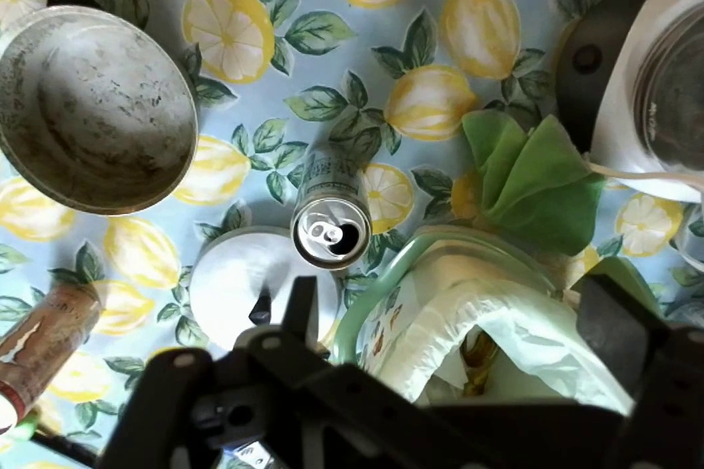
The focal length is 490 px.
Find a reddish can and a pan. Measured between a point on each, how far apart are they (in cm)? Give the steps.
Reddish can: pixel (31, 356), depth ≈ 40.7 cm
Pan: pixel (91, 109), depth ≈ 43.3 cm
Difference across the image ≈ 21.5 cm
Depth difference = 43.3 - 40.7 = 2.6 cm
Straight-line distance = sqrt(difference across the image^2 + depth difference^2) = sqrt(21.5^2 + 2.6^2) = 21.7 cm
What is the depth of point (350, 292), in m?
0.52
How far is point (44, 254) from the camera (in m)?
0.49
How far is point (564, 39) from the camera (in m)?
0.43
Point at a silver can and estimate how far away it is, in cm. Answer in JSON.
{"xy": [332, 209], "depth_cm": 32.3}
